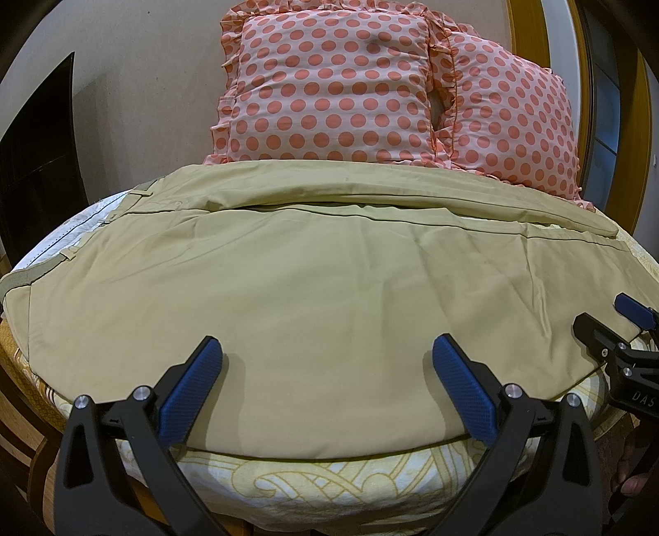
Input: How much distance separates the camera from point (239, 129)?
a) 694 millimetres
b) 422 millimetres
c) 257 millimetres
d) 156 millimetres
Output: b) 422 millimetres
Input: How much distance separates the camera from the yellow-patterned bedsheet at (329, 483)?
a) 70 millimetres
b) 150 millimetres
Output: a) 70 millimetres
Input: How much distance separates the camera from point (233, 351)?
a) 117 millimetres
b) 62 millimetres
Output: a) 117 millimetres
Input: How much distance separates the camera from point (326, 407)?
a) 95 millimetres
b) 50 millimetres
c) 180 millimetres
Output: a) 95 millimetres
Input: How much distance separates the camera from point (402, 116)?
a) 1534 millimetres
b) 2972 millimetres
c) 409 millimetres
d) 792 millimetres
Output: c) 409 millimetres
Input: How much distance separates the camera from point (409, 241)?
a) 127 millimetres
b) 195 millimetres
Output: b) 195 millimetres
